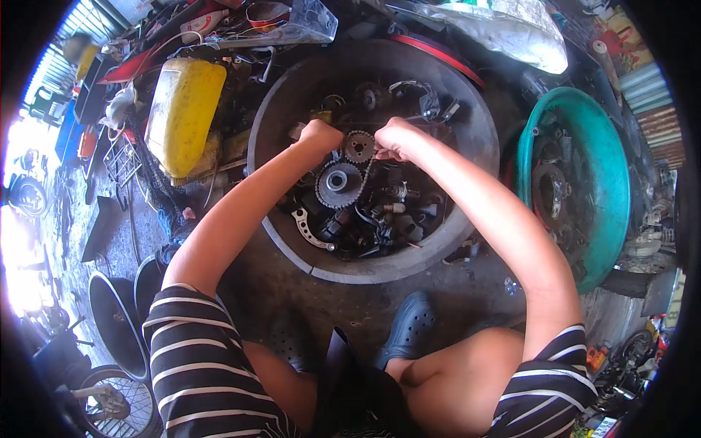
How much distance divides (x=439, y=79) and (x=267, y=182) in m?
0.422

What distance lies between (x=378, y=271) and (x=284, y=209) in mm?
202

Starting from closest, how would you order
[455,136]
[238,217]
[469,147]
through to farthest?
[238,217] < [469,147] < [455,136]

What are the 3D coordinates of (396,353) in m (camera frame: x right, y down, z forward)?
(0.105, 0.299, 0.423)

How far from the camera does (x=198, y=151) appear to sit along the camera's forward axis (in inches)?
16.79

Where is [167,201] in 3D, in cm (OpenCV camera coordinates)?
(-49.9, -4.5, 46.9)

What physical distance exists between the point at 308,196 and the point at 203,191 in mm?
353

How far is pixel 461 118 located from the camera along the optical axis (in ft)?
1.345

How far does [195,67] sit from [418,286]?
70.9 cm

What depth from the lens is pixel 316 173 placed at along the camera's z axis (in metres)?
0.402

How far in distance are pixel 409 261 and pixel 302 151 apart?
239 mm

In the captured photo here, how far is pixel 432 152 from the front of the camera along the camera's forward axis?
236 mm

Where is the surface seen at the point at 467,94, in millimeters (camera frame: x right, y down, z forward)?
(240, -249, 357)

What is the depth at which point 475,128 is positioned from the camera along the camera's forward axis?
37.3cm

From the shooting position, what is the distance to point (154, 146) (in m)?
0.342

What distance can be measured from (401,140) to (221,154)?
46.3 cm

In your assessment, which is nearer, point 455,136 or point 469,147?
point 469,147

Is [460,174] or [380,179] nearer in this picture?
[460,174]

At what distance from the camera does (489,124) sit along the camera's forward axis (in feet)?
1.104

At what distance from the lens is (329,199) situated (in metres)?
0.391

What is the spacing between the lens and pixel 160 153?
35.1 cm

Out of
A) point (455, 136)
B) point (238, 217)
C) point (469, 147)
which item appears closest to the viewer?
point (238, 217)
